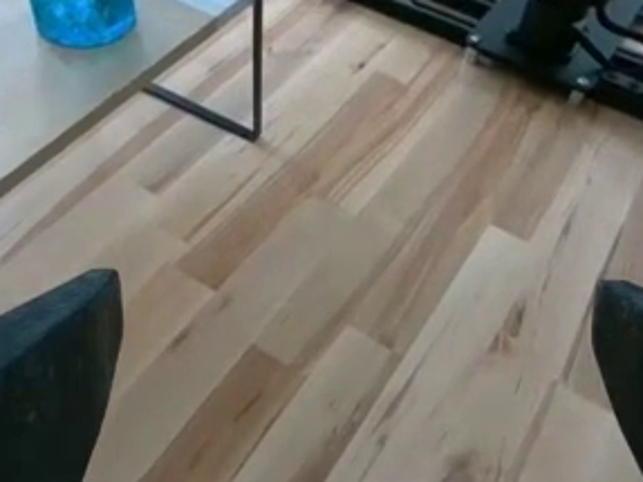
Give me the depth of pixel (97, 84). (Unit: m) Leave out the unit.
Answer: 0.414
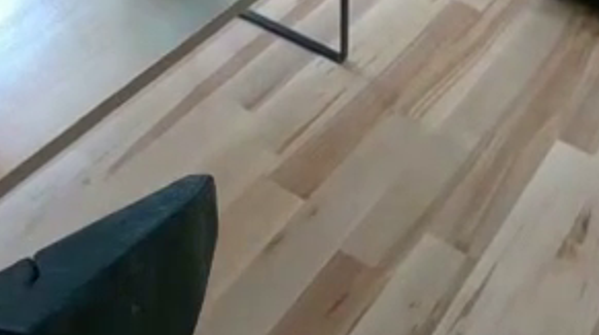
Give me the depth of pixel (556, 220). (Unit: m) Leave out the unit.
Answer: 0.497
